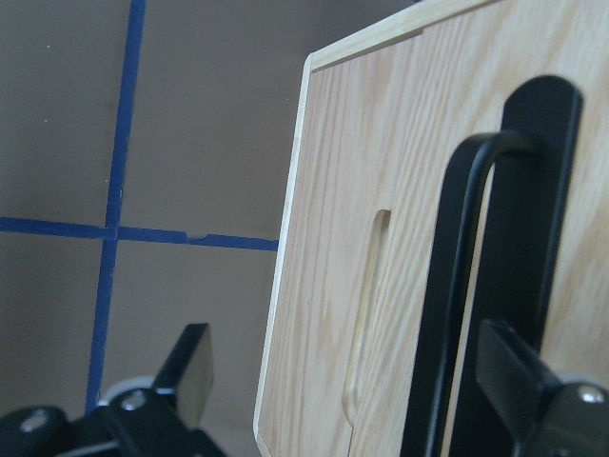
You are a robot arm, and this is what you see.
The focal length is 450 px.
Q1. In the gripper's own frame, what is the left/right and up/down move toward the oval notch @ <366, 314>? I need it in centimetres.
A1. It's 1.7 cm right and 2.9 cm down in the gripper's frame.

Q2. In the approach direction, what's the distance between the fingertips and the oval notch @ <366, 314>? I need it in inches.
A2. Something like 3.4 in.

